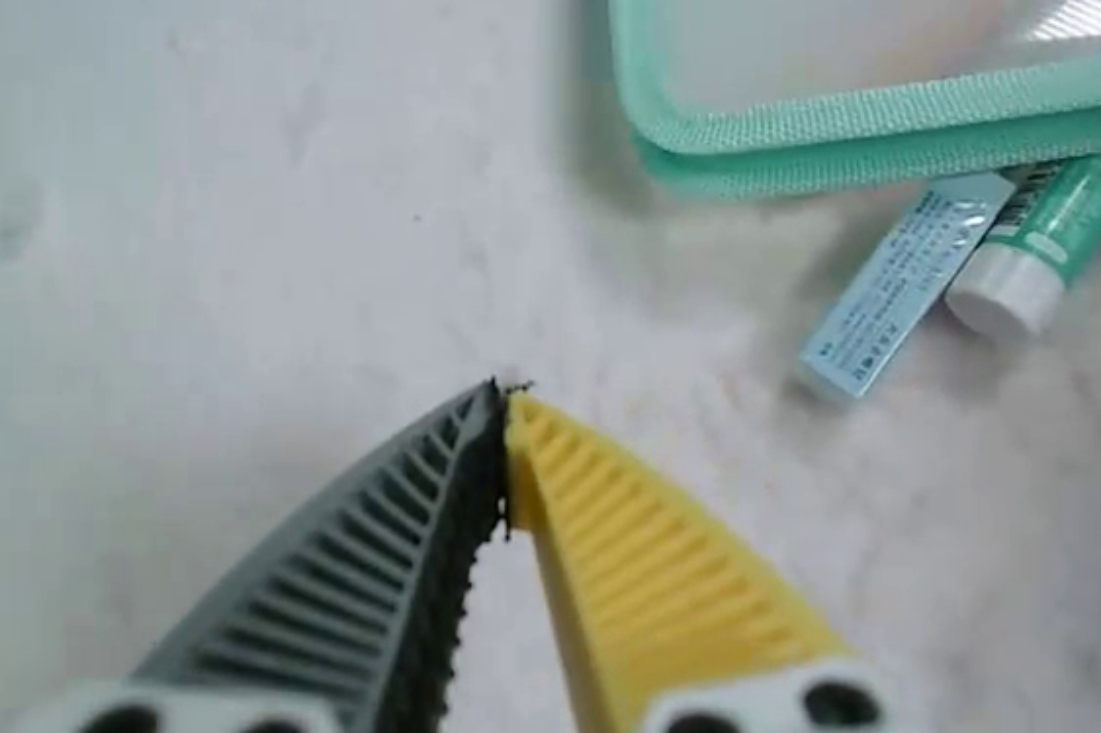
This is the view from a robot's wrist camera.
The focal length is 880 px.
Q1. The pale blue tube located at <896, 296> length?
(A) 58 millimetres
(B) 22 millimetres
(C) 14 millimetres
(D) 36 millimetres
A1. A

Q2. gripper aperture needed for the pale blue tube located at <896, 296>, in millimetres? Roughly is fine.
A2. 15 millimetres

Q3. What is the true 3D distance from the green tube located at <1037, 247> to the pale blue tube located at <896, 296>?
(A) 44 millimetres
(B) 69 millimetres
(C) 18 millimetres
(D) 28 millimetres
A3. D

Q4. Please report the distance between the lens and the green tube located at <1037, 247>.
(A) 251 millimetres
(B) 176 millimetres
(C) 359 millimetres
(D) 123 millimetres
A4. B

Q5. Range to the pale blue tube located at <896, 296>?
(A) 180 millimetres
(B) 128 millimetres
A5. A

